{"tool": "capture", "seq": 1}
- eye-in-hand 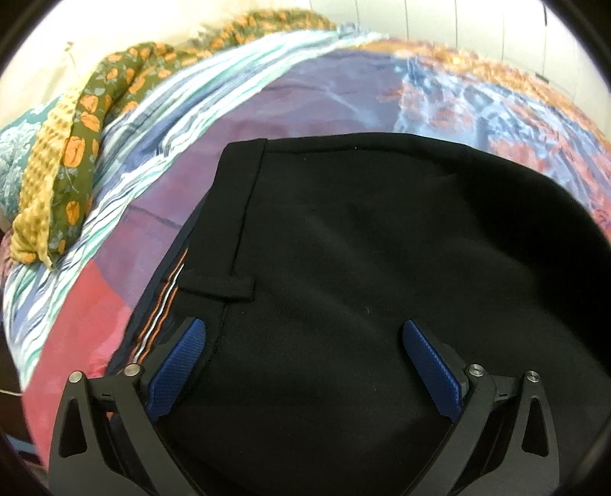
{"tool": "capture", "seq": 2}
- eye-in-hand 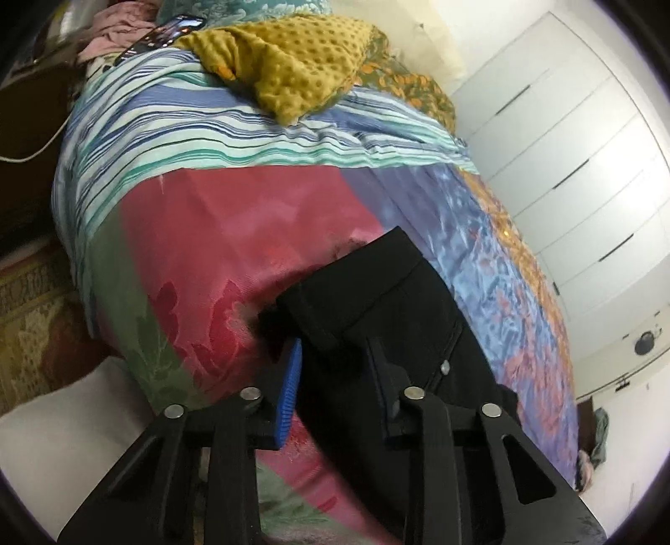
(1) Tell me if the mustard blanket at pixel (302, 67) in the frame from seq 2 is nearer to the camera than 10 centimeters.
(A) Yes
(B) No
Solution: B
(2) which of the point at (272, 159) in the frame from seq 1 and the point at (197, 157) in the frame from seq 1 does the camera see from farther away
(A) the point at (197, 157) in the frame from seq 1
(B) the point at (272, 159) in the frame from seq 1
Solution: A
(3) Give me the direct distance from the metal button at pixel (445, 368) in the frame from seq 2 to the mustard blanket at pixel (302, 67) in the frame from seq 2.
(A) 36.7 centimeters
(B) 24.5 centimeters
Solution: A
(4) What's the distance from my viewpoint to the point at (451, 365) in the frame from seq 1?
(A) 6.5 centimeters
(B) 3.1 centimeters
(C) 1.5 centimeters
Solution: A
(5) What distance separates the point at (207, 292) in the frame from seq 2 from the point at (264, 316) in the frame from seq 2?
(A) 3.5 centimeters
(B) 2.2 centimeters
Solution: A
